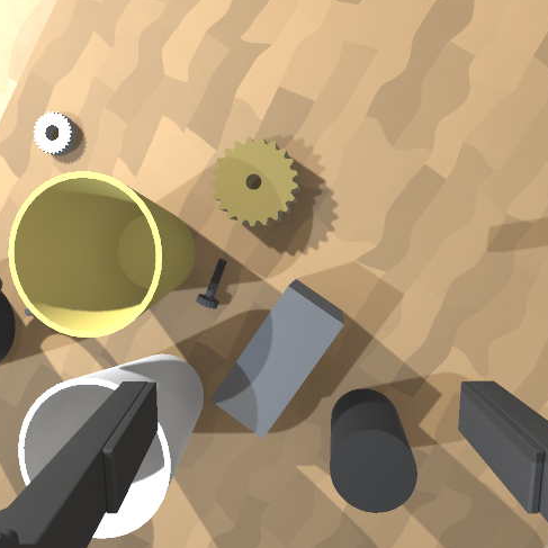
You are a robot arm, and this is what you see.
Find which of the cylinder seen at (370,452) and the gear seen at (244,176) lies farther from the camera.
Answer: the gear
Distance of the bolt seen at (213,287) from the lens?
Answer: 10.8 inches
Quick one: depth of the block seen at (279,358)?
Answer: 9.2 inches
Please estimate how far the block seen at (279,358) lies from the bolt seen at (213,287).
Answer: 2.7 inches
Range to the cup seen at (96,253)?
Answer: 10.5 inches
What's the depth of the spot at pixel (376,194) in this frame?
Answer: 10.5 inches
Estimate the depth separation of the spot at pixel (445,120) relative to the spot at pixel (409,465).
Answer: 1.7 inches
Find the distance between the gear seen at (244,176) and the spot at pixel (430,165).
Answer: 4.4 inches
